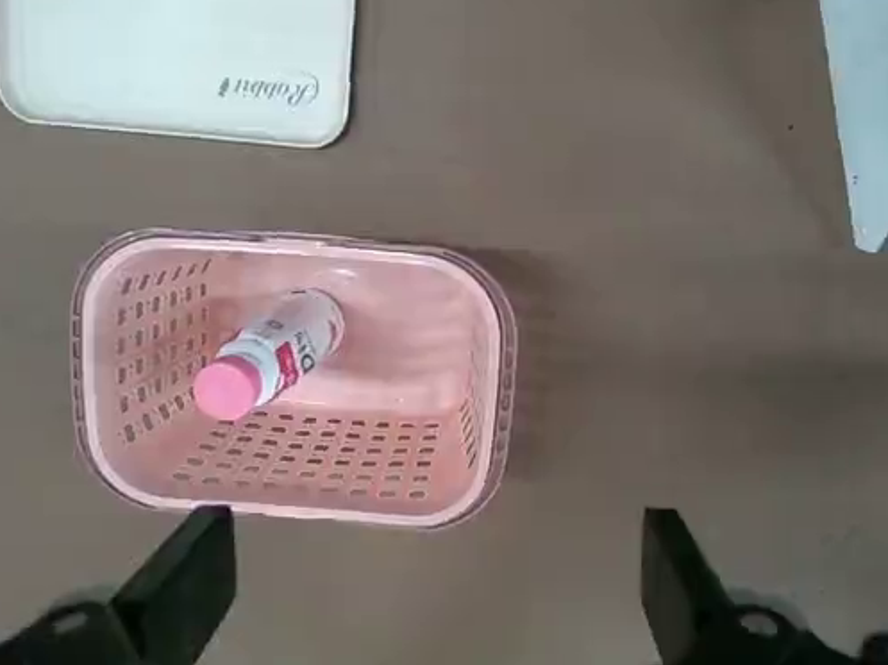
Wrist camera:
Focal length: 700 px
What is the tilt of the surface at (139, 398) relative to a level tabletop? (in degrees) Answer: 84°.
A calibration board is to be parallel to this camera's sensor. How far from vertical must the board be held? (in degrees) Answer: 76°.
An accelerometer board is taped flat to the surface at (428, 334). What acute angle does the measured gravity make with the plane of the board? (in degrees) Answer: 88°.
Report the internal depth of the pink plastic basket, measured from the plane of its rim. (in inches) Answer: 6.8in.
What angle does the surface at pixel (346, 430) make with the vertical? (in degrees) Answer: 8°.
